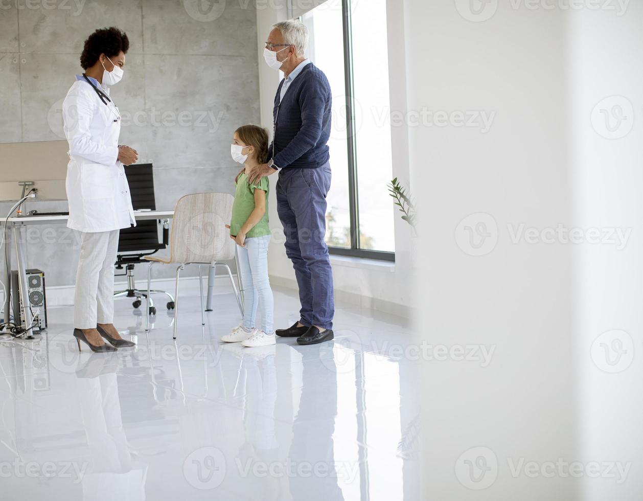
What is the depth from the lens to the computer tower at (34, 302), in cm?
384.2
